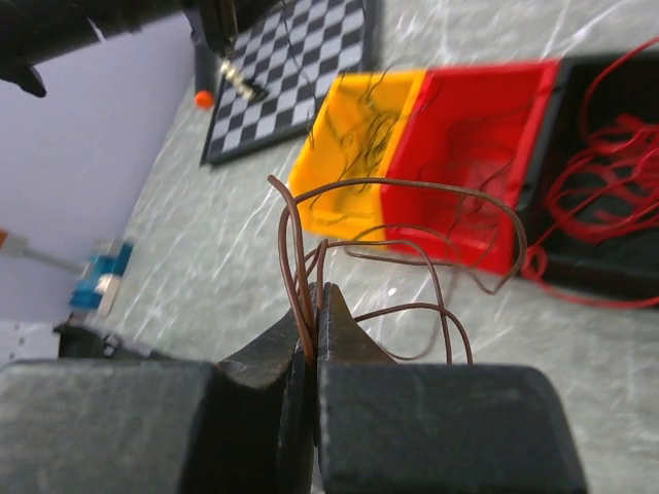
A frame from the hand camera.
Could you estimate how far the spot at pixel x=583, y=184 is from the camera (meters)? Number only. 0.349
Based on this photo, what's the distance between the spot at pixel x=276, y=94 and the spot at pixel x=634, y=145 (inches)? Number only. 19.0
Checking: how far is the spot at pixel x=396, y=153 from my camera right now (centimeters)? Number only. 38.0
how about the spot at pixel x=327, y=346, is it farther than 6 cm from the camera yes
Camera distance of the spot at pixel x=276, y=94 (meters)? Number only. 0.634
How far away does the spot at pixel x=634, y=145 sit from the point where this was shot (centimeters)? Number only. 33.4
